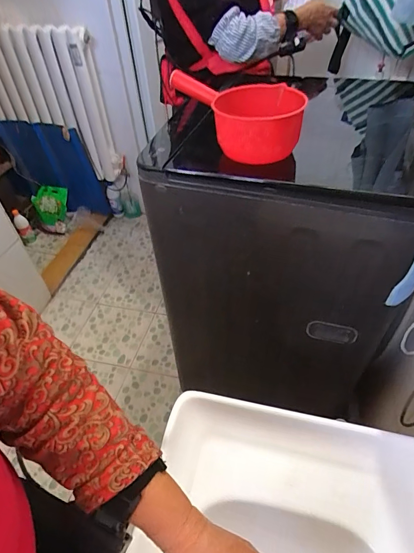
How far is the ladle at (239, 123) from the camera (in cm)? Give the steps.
Endpoints: (169, 82), (308, 99)
True size ≈ 25.7 cm
Apparent size = √((308 - 169)² + (99 - 82)²) = 140 px
Focal length ≈ 350 px
Distance from the camera = focal length · true size / apparent size = 350 · 25.7 / 140 = 64.2 cm
